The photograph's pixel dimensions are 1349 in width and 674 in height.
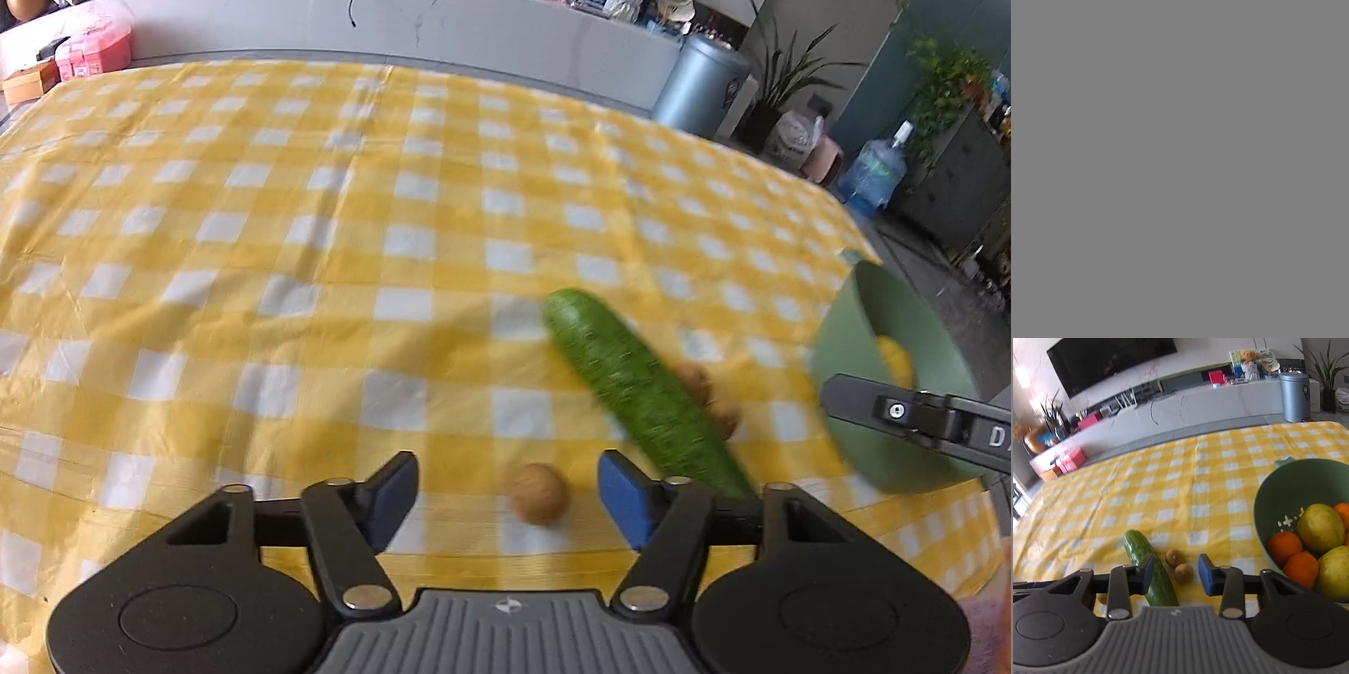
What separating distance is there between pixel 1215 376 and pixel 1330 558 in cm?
173.8

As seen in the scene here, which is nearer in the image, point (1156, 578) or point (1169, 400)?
point (1156, 578)

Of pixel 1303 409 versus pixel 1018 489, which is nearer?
pixel 1303 409

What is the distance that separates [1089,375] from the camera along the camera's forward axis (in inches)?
56.02

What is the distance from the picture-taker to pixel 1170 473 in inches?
16.83

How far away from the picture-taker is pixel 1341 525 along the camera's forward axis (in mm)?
164

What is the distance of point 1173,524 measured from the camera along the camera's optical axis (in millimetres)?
316

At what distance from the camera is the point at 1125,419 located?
1.606 meters

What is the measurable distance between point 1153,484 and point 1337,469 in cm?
35.1

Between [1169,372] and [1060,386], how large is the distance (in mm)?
1222

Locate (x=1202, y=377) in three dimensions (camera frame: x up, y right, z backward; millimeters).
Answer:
(1213, 208, -1532)

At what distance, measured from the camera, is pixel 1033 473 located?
2.258 m

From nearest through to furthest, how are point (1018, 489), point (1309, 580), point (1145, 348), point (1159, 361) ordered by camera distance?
point (1309, 580), point (1145, 348), point (1159, 361), point (1018, 489)

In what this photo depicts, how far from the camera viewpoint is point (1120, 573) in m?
0.085

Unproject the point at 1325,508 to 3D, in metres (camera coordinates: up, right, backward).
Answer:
(-0.001, 0.167, -0.180)

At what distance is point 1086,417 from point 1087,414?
0.120m

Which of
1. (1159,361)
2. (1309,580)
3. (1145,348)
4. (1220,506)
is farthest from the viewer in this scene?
(1159,361)

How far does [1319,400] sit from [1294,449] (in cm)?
154.6

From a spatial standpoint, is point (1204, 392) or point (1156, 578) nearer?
point (1156, 578)

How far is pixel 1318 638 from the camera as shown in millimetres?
37

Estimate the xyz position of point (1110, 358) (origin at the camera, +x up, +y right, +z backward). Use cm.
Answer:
(136.7, -63.8, -131.3)

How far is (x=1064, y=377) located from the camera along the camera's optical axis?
1.405m

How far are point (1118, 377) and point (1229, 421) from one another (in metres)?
1.149
